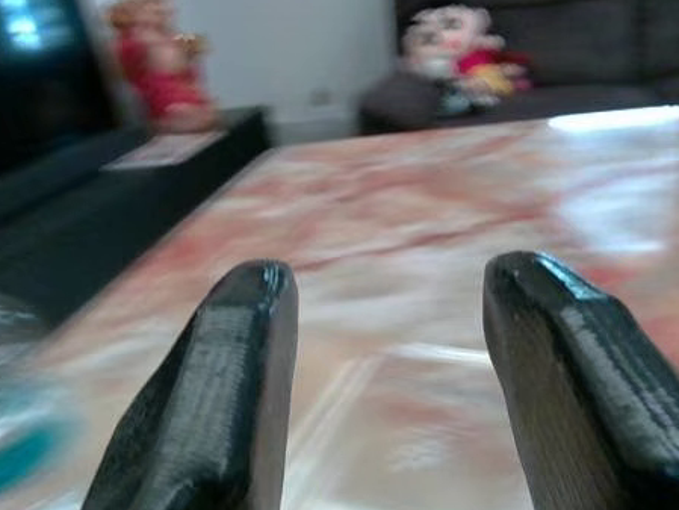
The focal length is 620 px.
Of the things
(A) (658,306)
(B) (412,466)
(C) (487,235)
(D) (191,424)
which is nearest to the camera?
(D) (191,424)

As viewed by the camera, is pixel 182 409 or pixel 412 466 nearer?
pixel 182 409

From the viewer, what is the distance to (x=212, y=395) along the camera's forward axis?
63 mm

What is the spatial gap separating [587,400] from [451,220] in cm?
45.0

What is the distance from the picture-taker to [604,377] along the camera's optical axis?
0.06m

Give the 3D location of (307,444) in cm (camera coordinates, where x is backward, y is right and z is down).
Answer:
(-27.8, -1.4, 8.3)

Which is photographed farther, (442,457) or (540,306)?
(442,457)

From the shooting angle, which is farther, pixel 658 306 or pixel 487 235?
pixel 487 235

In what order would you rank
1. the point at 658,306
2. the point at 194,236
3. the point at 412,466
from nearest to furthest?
the point at 412,466
the point at 658,306
the point at 194,236

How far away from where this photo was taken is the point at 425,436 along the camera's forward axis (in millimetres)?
273

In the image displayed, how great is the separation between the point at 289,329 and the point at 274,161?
0.74 metres

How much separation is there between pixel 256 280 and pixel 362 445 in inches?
8.10

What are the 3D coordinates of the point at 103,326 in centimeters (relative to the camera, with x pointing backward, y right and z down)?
(-42.1, -15.8, 4.8)

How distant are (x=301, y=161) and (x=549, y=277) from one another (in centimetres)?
73.0

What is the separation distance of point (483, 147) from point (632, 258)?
0.37 m

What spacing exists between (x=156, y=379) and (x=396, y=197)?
52.2 centimetres

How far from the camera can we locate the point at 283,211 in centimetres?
59.7

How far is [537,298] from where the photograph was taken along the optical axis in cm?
7.8

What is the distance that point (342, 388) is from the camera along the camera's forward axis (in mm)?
313

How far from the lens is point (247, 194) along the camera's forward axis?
0.68m

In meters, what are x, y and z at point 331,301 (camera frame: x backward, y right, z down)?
(-0.404, -0.005, 0.030)

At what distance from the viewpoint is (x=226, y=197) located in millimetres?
678

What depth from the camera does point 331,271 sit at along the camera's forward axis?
17.62 inches
